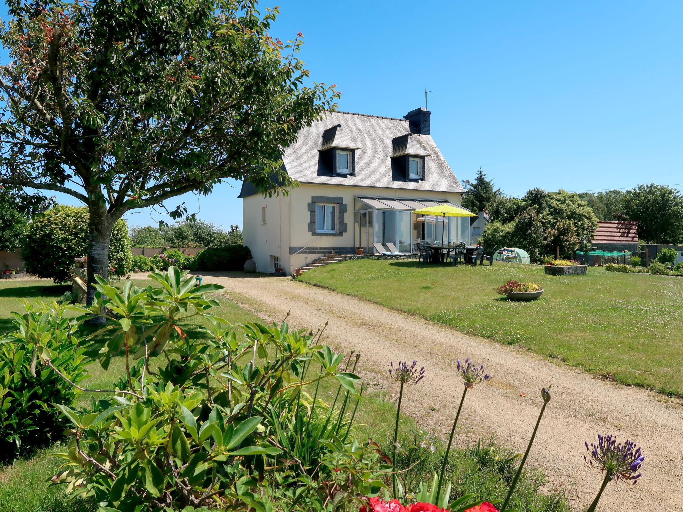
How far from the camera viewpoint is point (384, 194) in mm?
23516

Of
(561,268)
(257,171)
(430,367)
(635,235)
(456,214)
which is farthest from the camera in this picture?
(635,235)

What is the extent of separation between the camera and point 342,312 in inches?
438

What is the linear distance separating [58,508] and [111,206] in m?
7.03

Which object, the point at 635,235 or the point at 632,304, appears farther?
the point at 635,235

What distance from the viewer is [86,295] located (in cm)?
876

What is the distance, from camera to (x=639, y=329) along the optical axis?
823cm

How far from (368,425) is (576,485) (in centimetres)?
184

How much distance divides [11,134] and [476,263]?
1678 cm

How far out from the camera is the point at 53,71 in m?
6.51

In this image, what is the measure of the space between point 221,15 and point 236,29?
0.48m

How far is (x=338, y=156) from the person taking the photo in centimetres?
2241

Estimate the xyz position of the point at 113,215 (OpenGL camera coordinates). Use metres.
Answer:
(-4.60, 0.81, -8.46)

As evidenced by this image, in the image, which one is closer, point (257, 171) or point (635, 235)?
point (257, 171)

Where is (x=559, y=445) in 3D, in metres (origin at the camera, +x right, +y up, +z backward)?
(2.20, -1.91, -4.23)

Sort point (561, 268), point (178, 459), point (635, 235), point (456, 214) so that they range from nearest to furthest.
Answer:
point (178, 459) → point (561, 268) → point (456, 214) → point (635, 235)

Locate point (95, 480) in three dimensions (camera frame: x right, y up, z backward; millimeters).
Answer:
(-1145, -1044, -1950)

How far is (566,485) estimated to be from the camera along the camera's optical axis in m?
3.45

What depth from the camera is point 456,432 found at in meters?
4.42

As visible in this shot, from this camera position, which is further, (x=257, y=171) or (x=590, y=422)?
(x=257, y=171)

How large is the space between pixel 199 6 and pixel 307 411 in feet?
23.3

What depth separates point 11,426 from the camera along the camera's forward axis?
329 cm

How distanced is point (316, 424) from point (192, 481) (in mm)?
1288
